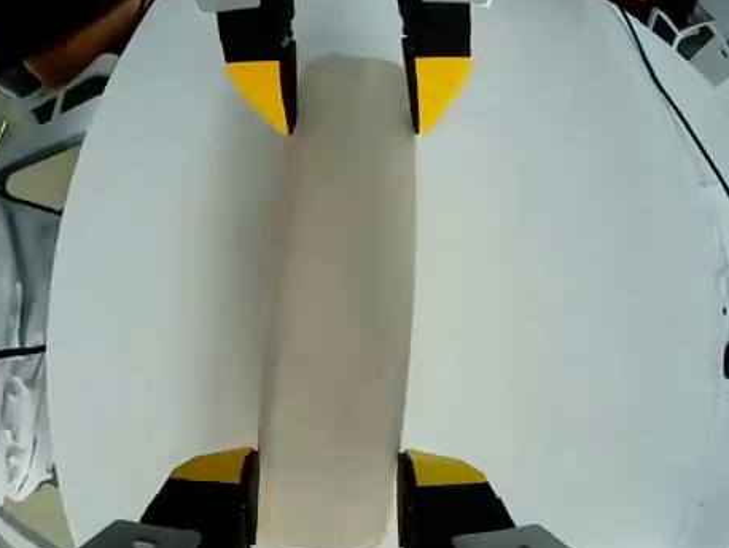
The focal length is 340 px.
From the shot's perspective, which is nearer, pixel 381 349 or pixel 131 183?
pixel 381 349

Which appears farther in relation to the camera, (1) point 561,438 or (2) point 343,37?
(2) point 343,37

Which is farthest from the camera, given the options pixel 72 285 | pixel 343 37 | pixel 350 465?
pixel 343 37

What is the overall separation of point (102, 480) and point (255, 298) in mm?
151

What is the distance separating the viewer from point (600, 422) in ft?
0.519

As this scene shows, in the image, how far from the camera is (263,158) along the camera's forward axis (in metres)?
0.171

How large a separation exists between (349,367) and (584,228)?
174mm

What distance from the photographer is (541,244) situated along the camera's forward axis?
176 mm

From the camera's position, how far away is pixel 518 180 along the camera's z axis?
18.3 cm

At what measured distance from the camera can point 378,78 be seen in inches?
5.90

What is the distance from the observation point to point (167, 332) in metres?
0.148

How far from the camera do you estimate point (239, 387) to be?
146mm

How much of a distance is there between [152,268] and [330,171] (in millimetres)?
107

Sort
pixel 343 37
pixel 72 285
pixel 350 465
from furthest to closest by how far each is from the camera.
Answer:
pixel 343 37 > pixel 72 285 > pixel 350 465

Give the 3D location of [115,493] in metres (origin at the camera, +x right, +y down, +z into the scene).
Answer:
(-0.143, 0.127, 0.124)

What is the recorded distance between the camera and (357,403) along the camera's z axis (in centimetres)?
11.4

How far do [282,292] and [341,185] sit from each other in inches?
1.92

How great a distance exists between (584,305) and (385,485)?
0.503ft

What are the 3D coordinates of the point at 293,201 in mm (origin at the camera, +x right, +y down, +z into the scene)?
(-28, -29, 131)

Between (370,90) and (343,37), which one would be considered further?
(343,37)

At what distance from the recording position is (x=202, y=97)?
17.6 centimetres

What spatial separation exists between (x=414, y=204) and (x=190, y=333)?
0.403 feet

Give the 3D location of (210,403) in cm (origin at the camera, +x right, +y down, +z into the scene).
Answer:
(-7.5, 6.3, 14.3)
